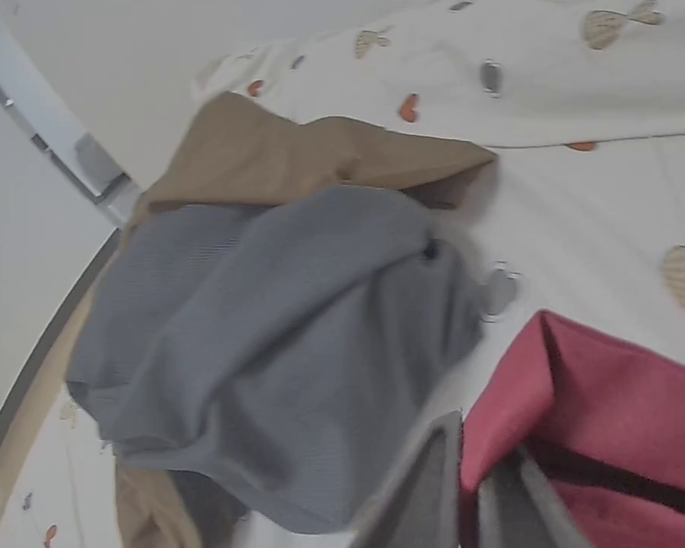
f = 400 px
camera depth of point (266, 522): 0.27 m
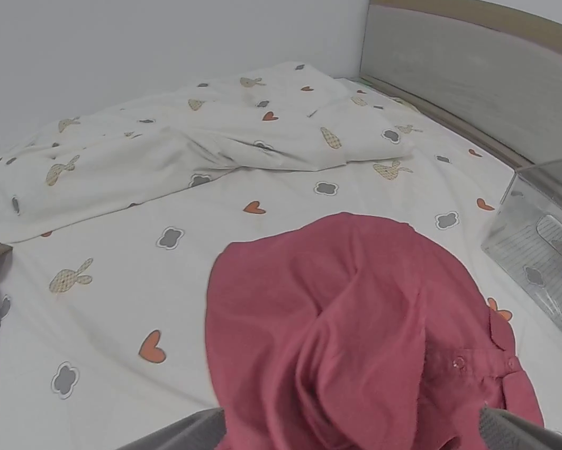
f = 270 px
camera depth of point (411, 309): 0.23 m
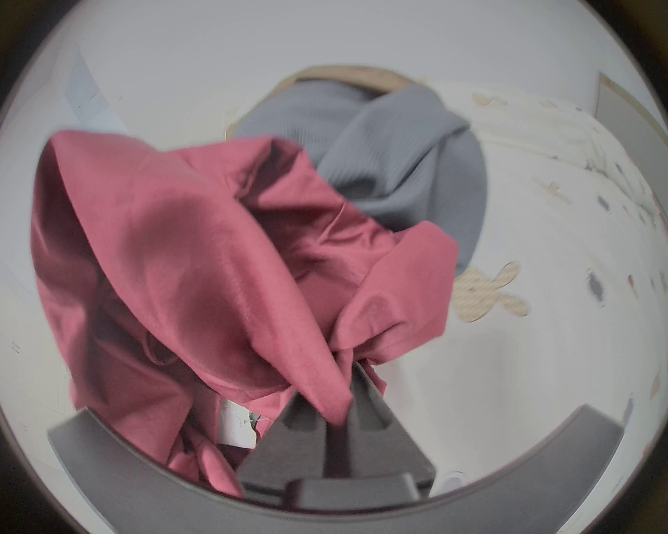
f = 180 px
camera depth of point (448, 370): 0.12 m
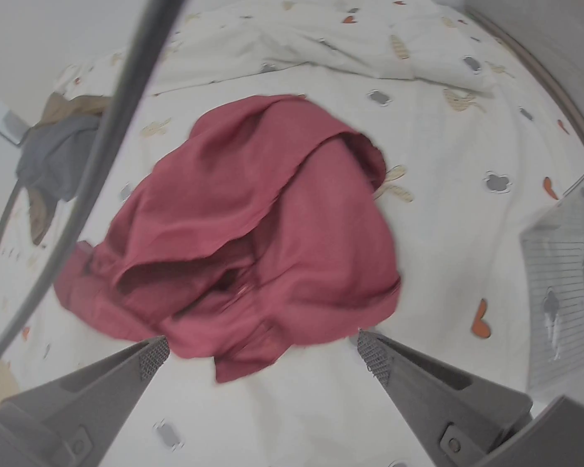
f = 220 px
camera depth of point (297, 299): 0.15 m
